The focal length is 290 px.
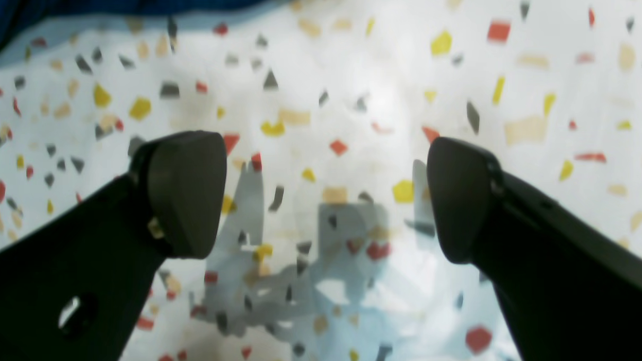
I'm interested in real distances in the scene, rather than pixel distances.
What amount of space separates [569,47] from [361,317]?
164mm

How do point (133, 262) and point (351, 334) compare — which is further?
point (351, 334)

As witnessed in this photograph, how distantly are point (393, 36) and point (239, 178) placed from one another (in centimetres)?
10.8

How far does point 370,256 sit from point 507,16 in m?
0.133

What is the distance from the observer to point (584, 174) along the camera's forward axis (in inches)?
5.22

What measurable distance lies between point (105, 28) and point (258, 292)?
6.91 inches

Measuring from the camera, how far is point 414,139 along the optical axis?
144 millimetres

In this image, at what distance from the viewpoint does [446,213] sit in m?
0.084

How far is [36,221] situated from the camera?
0.615 feet

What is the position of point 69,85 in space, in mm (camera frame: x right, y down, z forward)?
(-152, -57, 175)

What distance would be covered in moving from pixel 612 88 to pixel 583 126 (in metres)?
0.020

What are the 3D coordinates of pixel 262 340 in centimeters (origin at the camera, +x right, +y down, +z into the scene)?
(-3.4, 9.3, 16.8)

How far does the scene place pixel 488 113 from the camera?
0.452 feet

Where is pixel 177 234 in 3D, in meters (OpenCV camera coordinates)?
(-0.036, 0.014, 0.073)

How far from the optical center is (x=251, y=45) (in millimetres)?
154

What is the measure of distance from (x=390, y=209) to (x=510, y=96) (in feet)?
0.254

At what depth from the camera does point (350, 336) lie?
6.24 inches

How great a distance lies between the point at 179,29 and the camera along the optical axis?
160mm

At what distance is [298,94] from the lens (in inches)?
6.00

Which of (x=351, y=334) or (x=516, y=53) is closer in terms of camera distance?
(x=516, y=53)
